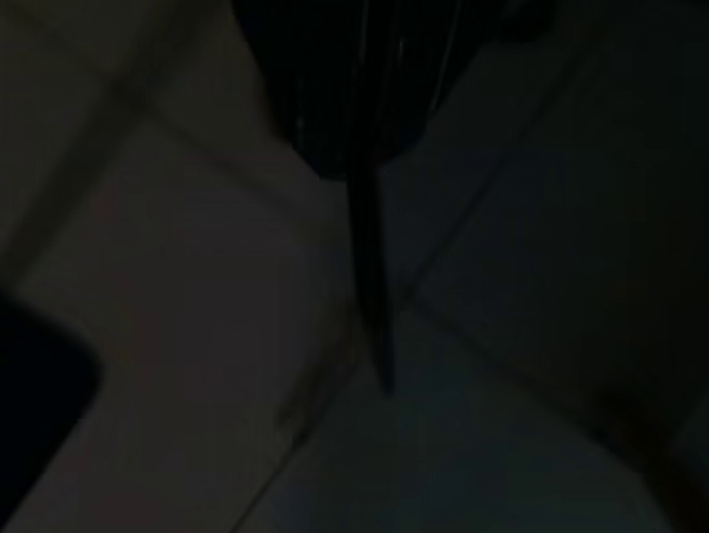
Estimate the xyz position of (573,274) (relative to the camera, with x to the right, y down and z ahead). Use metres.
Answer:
(0.263, 0.009, 0.830)

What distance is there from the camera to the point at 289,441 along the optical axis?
758 mm

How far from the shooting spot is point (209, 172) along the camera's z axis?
0.675 meters

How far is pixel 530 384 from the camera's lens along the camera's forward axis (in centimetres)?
82.5

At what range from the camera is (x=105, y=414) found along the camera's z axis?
71.5cm

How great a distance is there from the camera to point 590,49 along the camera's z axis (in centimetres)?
81.6

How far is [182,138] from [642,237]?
56.9cm

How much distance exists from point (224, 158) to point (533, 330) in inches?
16.53

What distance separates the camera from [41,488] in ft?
2.360

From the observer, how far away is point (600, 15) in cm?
81.3

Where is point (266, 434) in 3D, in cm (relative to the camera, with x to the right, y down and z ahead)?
(-10.0, 18.9, 75.1)

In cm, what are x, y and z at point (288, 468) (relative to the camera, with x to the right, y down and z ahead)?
(-7.7, 23.0, 76.5)

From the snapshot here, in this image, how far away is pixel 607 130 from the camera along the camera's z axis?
2.723 feet

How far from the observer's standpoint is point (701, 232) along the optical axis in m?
0.865

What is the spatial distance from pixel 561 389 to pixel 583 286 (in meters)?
0.127

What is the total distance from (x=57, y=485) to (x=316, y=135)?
75.8 centimetres

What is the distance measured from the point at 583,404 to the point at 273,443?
383 mm
